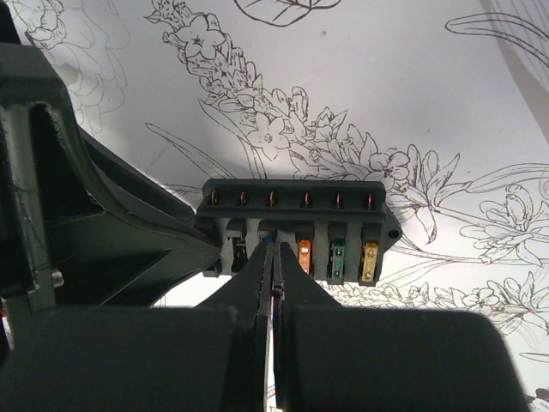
Next, the distance between the spot at 223,286 and the spot at 358,263.
A. 0.022 m
B. 0.044 m
C. 0.091 m
D. 0.184 m

C. 0.091 m

Who is nearer to the camera, the spot at 480,27 or the spot at 470,276?
A. the spot at 480,27
B. the spot at 470,276

A. the spot at 480,27

Between the spot at 358,263 and the spot at 435,305, which is at greater depth?
A. the spot at 435,305
B. the spot at 358,263

A. the spot at 435,305

Work out how far the spot at 81,93 is from the camera's viewpoint.
A. 0.373 m
B. 0.173 m
C. 0.118 m
D. 0.254 m

B. 0.173 m

which of the spot at 223,286 and the spot at 183,210 does the camera see from farther away
A. the spot at 223,286
B. the spot at 183,210

B. the spot at 183,210

